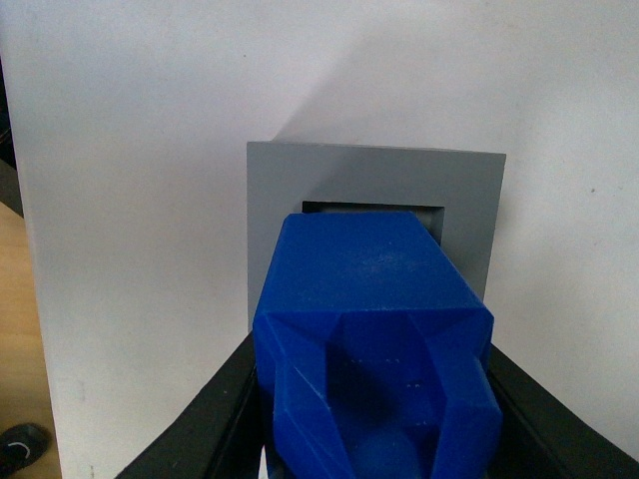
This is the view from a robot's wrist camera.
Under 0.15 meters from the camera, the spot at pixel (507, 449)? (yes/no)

Yes.

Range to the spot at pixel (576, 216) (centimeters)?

23.0

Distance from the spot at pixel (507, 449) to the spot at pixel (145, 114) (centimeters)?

21.2

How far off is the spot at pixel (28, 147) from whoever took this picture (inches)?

8.2

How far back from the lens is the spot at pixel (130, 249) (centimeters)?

22.3

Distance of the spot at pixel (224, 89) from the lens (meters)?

0.205

